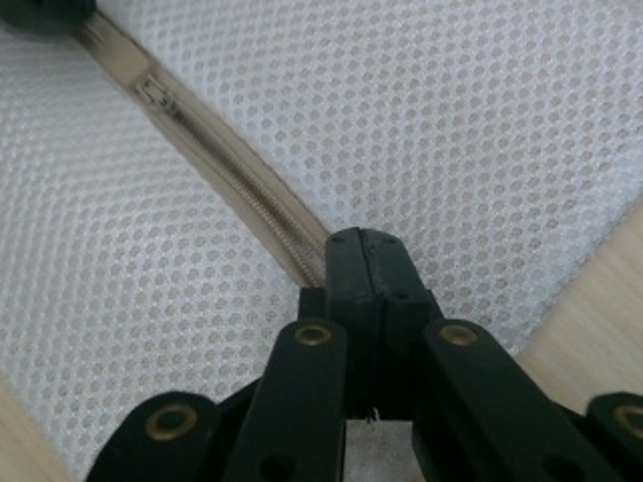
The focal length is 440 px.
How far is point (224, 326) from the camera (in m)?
0.113
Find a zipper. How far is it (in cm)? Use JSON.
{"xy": [220, 151], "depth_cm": 12.4}
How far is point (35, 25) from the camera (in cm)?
12.8
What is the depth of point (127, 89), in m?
0.132
